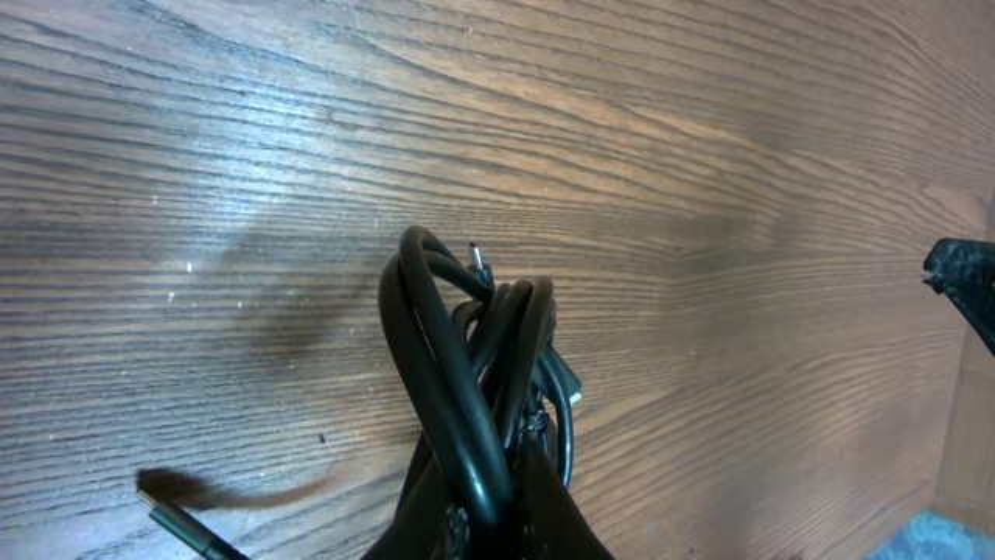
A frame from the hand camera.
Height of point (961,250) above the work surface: 12.6 cm.
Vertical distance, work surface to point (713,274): 0.0 cm.
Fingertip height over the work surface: 11.6 cm.
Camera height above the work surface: 19.0 cm.
